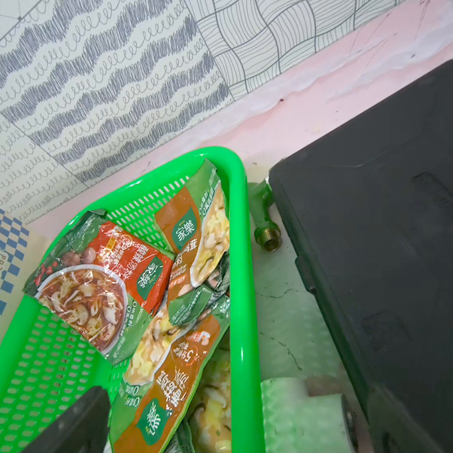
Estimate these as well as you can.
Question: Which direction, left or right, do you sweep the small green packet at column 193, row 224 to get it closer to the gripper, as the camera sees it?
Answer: right

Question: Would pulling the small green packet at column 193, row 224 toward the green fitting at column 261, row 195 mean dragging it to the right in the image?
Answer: yes

